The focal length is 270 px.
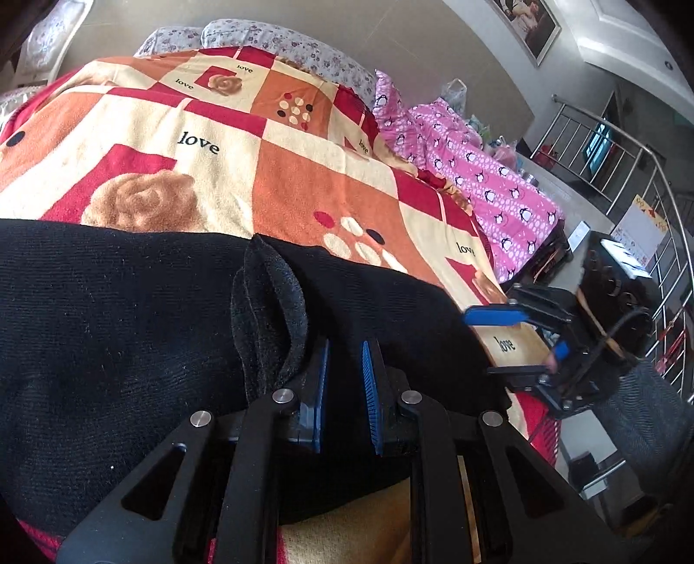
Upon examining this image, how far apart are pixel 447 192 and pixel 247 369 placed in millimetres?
1217

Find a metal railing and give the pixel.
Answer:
[628,182]

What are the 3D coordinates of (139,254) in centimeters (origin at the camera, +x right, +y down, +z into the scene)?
(-9.5, -1.4, 9.7)

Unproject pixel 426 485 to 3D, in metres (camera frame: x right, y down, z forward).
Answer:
(0.018, 0.044, 0.044)

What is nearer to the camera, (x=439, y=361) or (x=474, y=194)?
(x=439, y=361)

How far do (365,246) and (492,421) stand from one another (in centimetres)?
24.9

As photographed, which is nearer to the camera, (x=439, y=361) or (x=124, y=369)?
(x=124, y=369)

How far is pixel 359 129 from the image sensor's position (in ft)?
2.849

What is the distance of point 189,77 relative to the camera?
1.483 feet

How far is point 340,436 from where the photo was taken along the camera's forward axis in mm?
98

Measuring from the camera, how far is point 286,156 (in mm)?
324

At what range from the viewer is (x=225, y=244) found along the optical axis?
13.9 centimetres

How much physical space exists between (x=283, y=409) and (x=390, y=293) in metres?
0.119

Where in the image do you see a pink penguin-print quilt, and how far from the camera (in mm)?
[490,182], 956 mm

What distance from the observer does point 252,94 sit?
0.580 m

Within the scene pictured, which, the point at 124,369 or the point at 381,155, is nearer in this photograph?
the point at 124,369

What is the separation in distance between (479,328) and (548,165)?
2457 mm

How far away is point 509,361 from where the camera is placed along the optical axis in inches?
10.82

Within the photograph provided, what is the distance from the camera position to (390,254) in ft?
1.037
